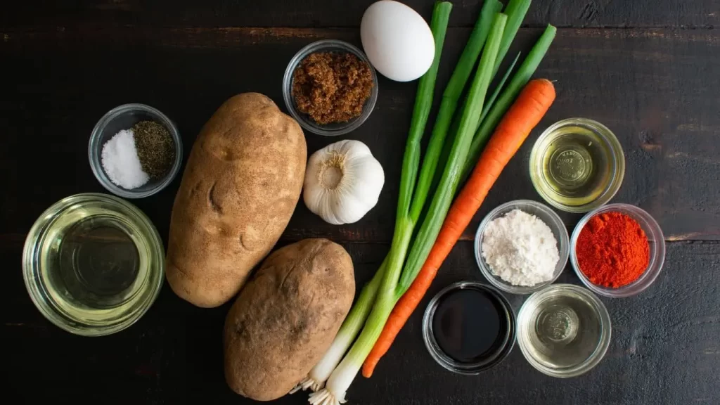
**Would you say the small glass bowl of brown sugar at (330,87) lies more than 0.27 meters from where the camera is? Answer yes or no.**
yes

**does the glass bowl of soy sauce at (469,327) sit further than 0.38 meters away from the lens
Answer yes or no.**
yes

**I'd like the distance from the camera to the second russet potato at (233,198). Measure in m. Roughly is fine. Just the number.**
0.40

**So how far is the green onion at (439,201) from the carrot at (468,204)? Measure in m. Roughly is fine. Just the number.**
0.02

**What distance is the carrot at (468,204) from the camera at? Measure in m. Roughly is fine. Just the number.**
0.46

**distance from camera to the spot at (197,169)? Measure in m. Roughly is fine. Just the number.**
0.41

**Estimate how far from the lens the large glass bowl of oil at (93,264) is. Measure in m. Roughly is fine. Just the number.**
0.46

